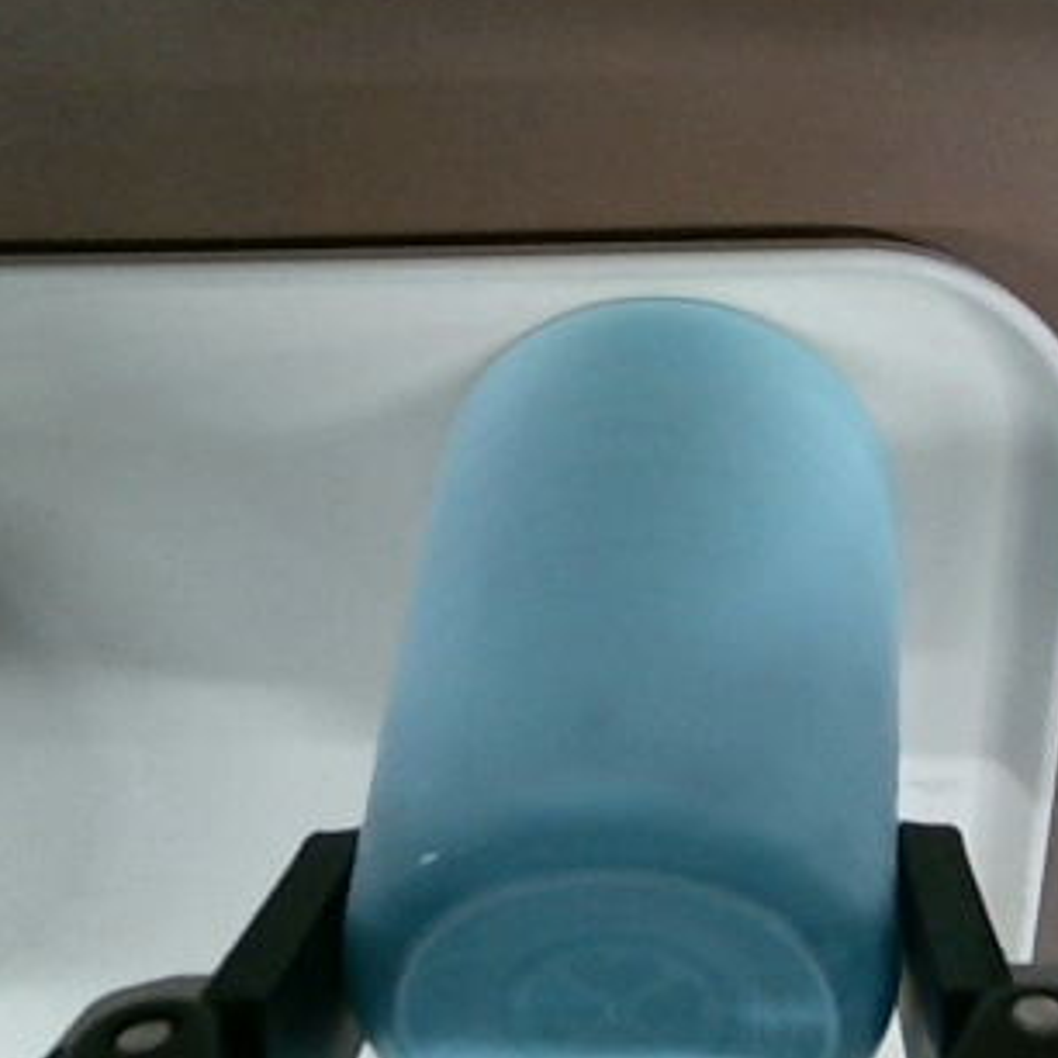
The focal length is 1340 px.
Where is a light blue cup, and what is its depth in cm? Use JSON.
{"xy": [627, 935], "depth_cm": 12.3}
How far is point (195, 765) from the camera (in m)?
0.227
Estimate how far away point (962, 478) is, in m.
0.200
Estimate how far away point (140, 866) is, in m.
0.237
